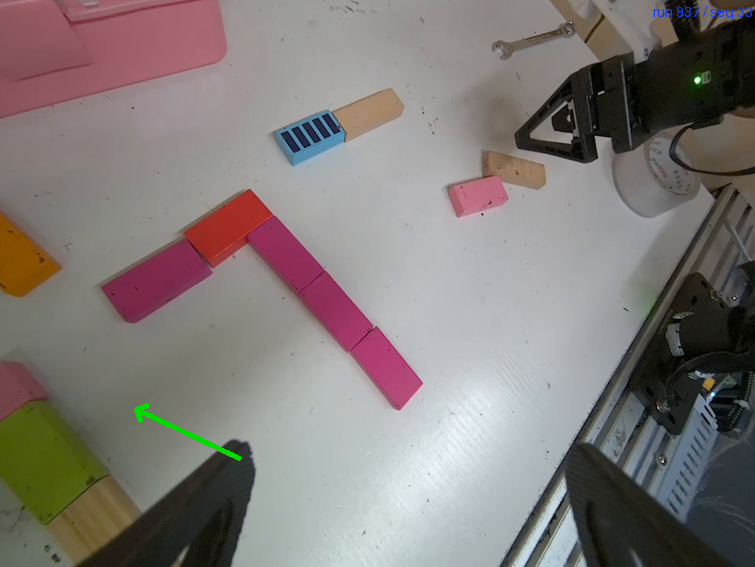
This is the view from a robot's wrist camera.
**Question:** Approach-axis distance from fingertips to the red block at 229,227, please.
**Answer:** 18.1 centimetres

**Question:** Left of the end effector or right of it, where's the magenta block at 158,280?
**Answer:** Left

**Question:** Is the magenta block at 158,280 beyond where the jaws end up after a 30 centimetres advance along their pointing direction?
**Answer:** No

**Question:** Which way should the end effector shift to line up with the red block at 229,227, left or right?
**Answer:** Left

